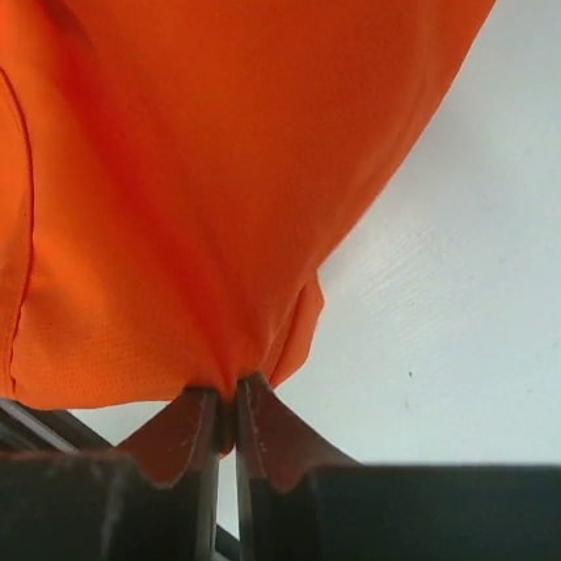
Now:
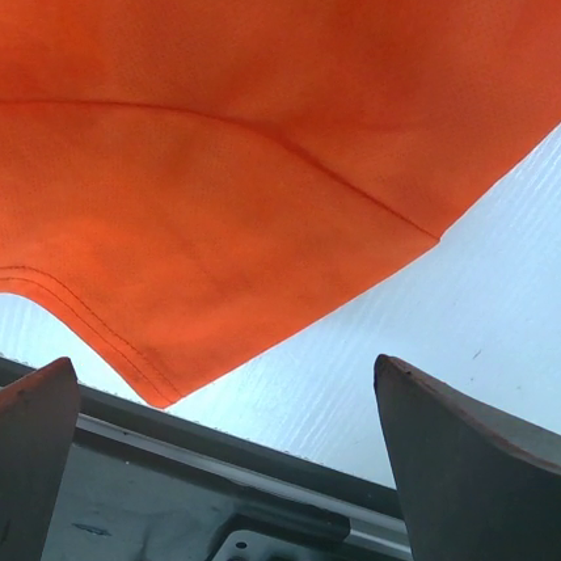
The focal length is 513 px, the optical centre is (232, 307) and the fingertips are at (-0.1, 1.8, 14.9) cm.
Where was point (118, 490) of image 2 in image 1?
out of view
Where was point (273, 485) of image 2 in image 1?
[36, 426]
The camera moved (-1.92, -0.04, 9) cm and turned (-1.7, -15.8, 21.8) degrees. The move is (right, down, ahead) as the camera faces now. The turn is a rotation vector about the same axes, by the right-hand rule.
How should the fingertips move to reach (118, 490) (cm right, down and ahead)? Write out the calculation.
In image 1: out of view, so can't triangulate
Estimated depth ≈ 27.0 cm
Right of the camera = (x - centre x) * depth / focal length = (118 - 232) * 27.0 / 513 = -6.0 cm
Down from the camera = (y - centre y) * depth / focal length = (490 - 307) * 27.0 / 513 = 9.6 cm
From the fingertips = (right, down, depth) - fingertips = (-6.0, 9.6, 27.0) - (-0.1, 1.8, 14.9) = (-5.9, 7.8, 12.1) cm
Between the fingers? no
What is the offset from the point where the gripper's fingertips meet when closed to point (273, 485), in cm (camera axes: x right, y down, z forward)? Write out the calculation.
In image 1: (36, 426)
Lens distortion: small
Without the rotation = (36, 426) rotated by (1.7, 15.8, -21.8) degrees = (235, 439)
Shift in y = 439 - 485 = -46 px
Pixels from centre = 439 - 307 = 132 px
Depth = (focal length * move down - pixels from centre * move ahead) / shift = (513 * (-0.04) - 132 * 9) / (-46) = (-20.52 - 1188) / (-46) = -1208.52 / (-46) = 26.3 cm
Right of the camera = (x - centre x) * depth / focal length = (273 - 232) * 26.3 / 513 = 2.1 cm
Down from the camera = (y - centre y) * depth / focal length = (485 - 307) * 26.3 / 513 = 9.1 cm
From the fingertips = (right, down, depth) - fingertips = (2.1, 9.1, 26.3) - (-0.1, 1.8, 14.9) = (2.2, 7.3, 11.4) cm
Between the fingers? no
